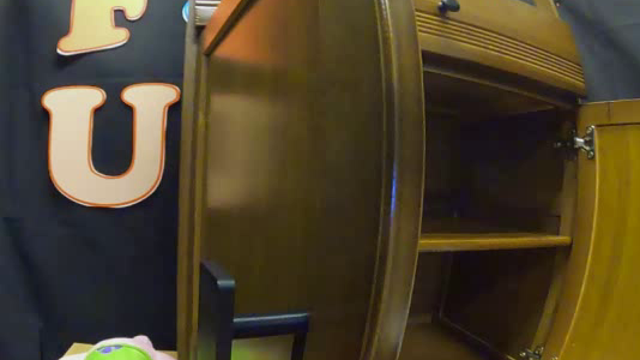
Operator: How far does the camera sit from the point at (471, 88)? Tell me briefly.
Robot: It's 49.6 centimetres away.
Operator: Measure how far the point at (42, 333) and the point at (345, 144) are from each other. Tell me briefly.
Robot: About 100.5 centimetres apart.
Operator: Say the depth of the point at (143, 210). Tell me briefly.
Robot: Roughly 76.7 centimetres from the viewpoint.
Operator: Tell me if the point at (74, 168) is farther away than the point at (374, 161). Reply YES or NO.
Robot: YES
